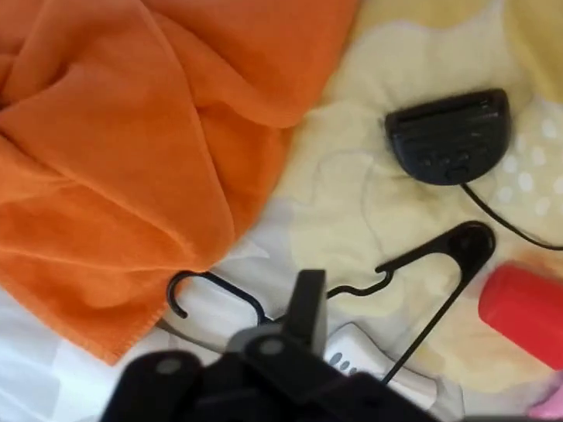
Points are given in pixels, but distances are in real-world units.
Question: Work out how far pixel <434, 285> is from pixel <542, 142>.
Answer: 16.5 cm

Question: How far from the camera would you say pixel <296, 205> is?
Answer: 51.3 cm

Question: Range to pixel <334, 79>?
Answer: 46.5 cm

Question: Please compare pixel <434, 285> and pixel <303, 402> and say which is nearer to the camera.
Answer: pixel <303, 402>

